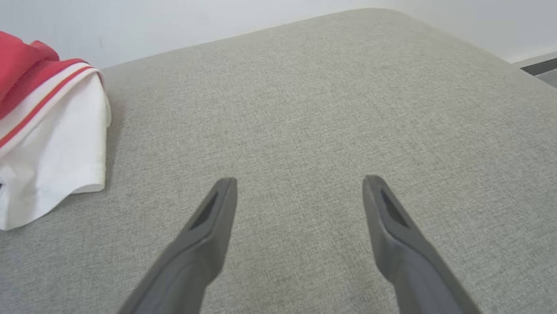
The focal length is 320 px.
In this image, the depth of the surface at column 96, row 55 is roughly 23.9 inches.
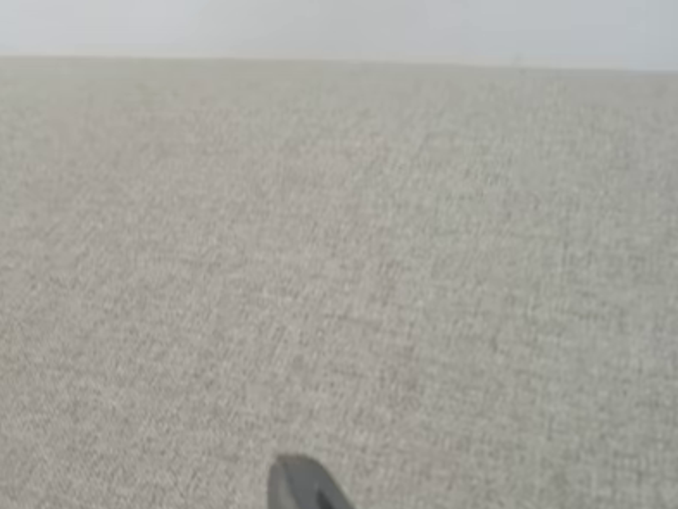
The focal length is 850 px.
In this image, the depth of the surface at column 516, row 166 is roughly 10.2 inches.
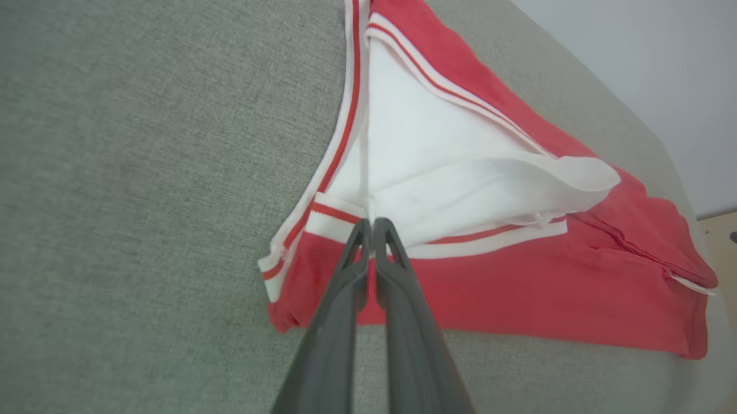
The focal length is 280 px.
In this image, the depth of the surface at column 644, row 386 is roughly 9.0 inches.
